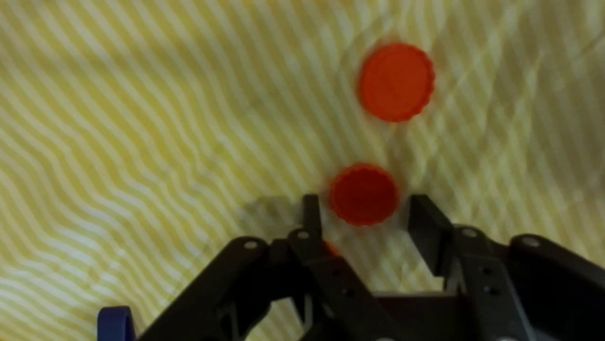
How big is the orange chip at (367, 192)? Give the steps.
Physical span ≈ 2.9 cm
Opposite edges: (339, 217), (389, 174)
Span in pixels = √((389 − 339)² + (217 − 174)²) = 66 px
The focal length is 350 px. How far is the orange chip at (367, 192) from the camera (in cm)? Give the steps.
Depth = focal length × physical span / span in pixels = 350 × 2.9 / 66 = 15.4 cm
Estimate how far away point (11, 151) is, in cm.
14.6
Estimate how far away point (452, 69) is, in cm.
13.8
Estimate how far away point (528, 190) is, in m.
0.153
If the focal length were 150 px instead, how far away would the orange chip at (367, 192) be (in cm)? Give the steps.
Depth = focal length × physical span / span in pixels = 150 × 2.9 / 66 = 6.6 cm
